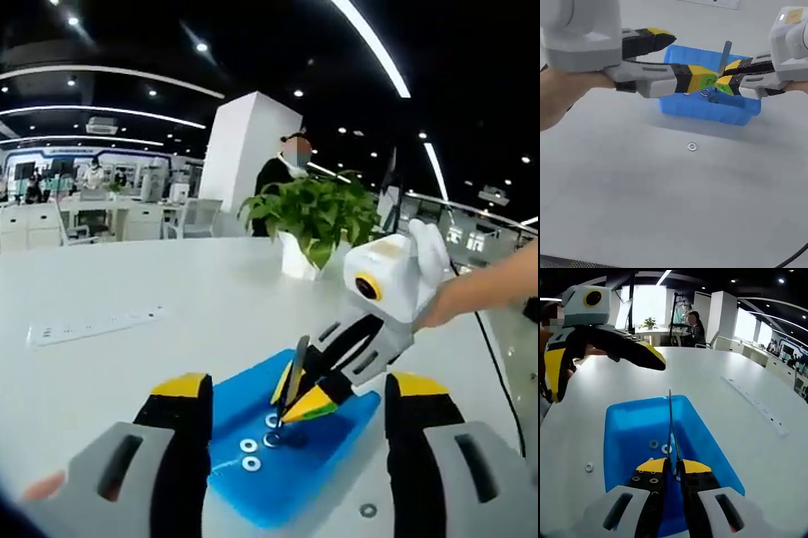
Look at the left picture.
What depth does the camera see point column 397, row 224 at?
1.79 meters
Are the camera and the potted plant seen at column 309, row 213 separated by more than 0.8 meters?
no
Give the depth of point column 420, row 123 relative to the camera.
2.55 meters
